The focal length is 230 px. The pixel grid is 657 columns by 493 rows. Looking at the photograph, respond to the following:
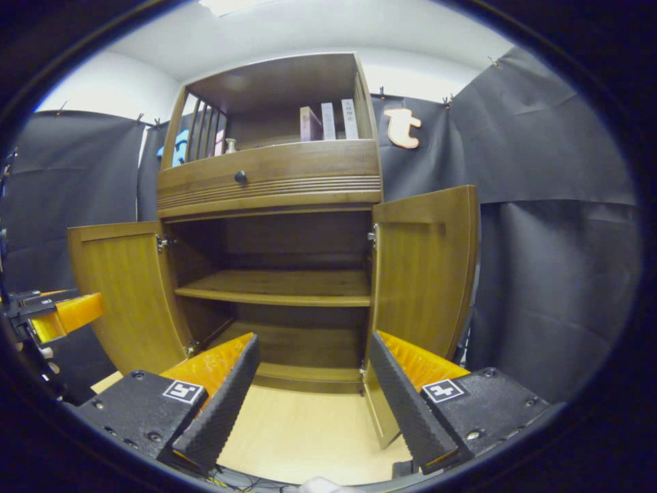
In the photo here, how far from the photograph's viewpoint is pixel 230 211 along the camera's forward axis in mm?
426

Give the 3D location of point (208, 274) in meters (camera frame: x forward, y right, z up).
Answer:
(0.655, -0.408, -0.109)

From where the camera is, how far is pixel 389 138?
914 millimetres

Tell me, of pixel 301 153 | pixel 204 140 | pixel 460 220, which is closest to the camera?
pixel 460 220

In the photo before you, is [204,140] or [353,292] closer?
[353,292]

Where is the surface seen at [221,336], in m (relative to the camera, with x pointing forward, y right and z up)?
(0.679, -0.396, -0.383)

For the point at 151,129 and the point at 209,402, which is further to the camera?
the point at 151,129

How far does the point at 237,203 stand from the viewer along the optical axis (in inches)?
16.46

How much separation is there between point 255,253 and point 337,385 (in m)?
0.571

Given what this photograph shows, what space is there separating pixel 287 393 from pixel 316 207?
60.5 cm

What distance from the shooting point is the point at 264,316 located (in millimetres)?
809

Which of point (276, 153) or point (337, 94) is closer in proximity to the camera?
point (276, 153)

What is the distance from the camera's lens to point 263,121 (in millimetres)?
751

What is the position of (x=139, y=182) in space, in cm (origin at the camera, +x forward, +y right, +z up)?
(86.6, -110.3, 44.6)

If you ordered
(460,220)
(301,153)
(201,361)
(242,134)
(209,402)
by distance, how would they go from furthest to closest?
(242,134) → (301,153) → (460,220) → (201,361) → (209,402)

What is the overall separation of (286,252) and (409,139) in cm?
84.5

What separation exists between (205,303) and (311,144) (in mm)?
651

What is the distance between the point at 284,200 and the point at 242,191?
0.097 metres

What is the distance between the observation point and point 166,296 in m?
0.460

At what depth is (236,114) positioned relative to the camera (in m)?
0.737

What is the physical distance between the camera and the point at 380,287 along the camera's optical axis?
385mm

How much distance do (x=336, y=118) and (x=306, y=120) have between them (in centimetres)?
10.1

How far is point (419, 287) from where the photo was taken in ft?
0.754
